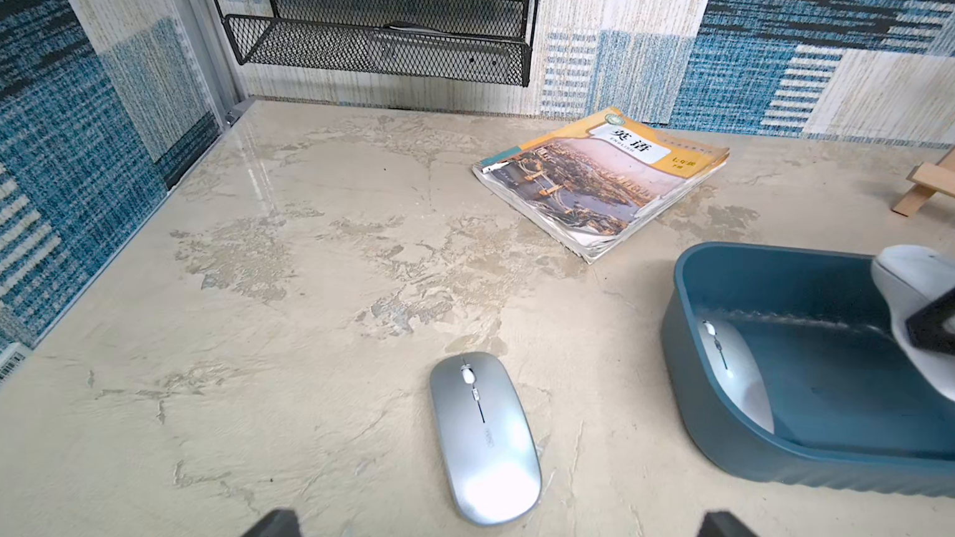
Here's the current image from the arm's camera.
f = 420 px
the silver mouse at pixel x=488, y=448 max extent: 4.0 in
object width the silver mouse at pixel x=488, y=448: 2.1 in
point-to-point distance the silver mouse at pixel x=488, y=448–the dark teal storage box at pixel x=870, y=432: 10.7 in
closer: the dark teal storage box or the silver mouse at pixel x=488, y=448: The silver mouse
